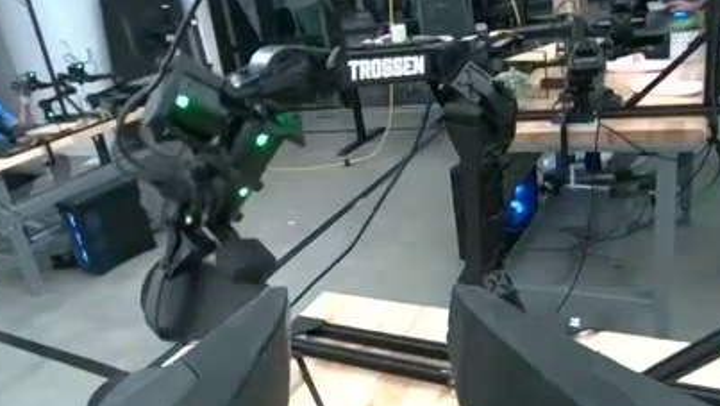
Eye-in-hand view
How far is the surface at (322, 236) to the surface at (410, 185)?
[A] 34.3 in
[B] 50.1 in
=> [A] 34.3 in
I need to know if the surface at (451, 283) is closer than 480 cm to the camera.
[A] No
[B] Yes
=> [B] Yes
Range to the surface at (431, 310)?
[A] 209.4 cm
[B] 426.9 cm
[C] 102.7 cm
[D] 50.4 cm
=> [C] 102.7 cm
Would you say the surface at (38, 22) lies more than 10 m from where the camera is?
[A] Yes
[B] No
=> [B] No
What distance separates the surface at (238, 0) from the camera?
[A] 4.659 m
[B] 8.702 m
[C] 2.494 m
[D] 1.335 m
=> [A] 4.659 m
